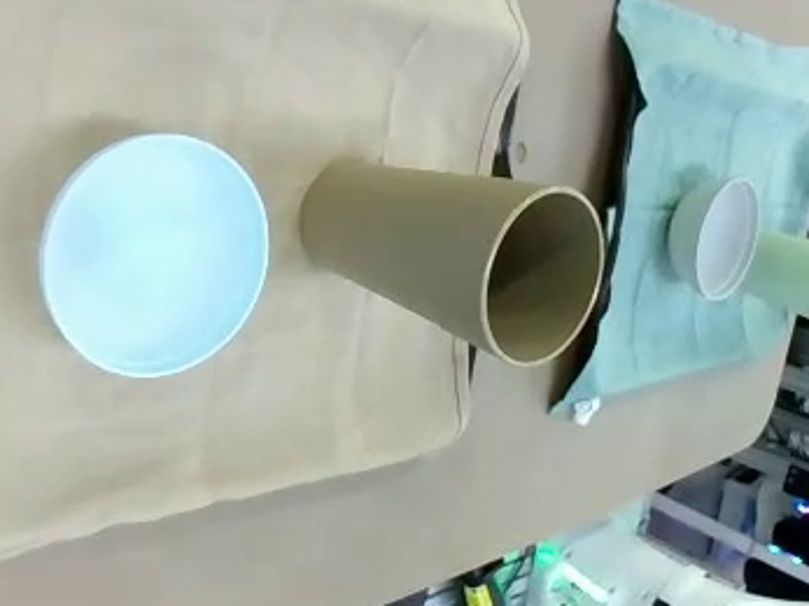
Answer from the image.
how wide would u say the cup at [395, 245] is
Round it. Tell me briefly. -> Something like 3in.
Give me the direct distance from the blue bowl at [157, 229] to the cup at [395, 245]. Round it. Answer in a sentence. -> I get 5in.
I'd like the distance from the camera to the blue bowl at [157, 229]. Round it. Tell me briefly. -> 15in, roughly.
